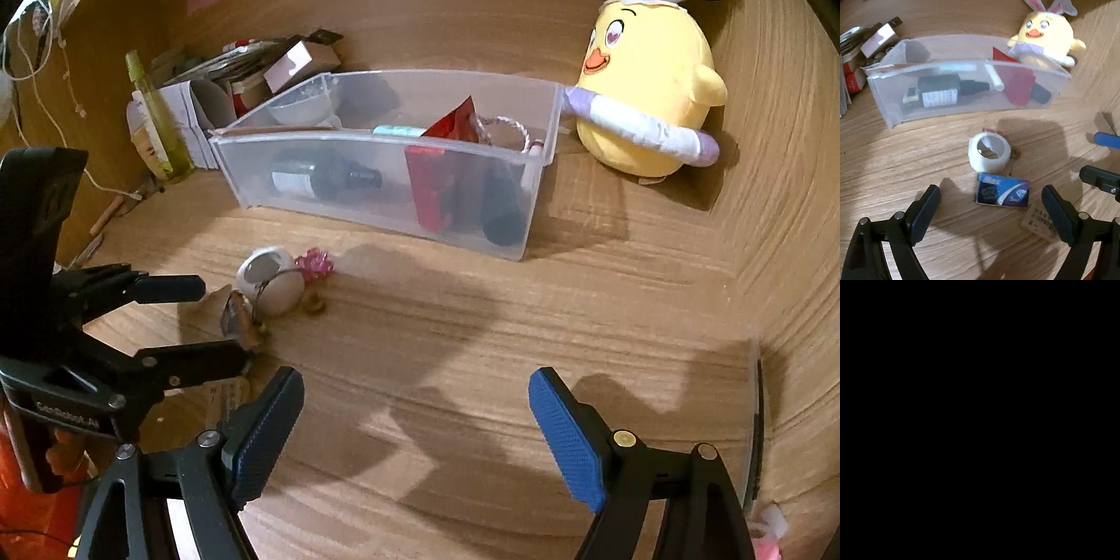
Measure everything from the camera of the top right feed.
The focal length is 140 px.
Width of the blue card box at [1002, 192] please. Reply in plain English.
From the image, the width of the blue card box at [1002, 192] is estimated at 26 mm.
Of the white tape roll at [988, 152] and the blue card box at [1002, 192], which lies nearer to the camera? Reply in plain English.
Comparing how far the white tape roll at [988, 152] and the blue card box at [1002, 192] are from the camera, the nearer is the blue card box.
How far away from the viewer does the yellow bunny-eared plush at [1046, 38] sit? Reply in plain English.
The camera depth at the yellow bunny-eared plush at [1046, 38] is 227 mm.
